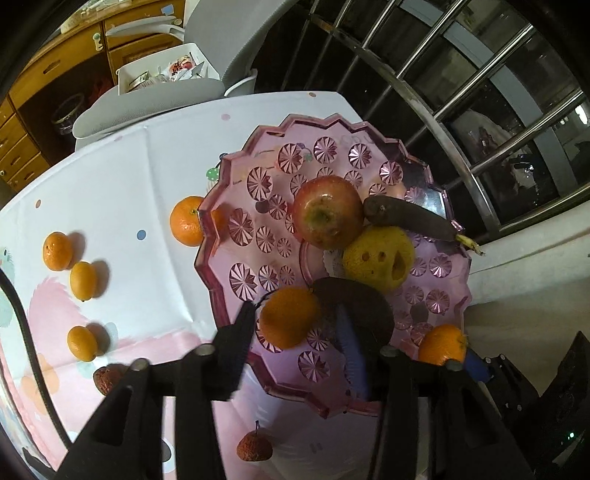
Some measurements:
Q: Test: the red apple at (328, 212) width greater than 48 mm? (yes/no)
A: Yes.
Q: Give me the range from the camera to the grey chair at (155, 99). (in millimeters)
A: That's 211 mm.
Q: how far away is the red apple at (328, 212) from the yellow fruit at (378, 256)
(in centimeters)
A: I get 6 cm.
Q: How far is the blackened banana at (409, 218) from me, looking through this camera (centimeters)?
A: About 20 cm.
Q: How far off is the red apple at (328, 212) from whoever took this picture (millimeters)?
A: 181 mm from the camera.
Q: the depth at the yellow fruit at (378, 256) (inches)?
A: 7 in.
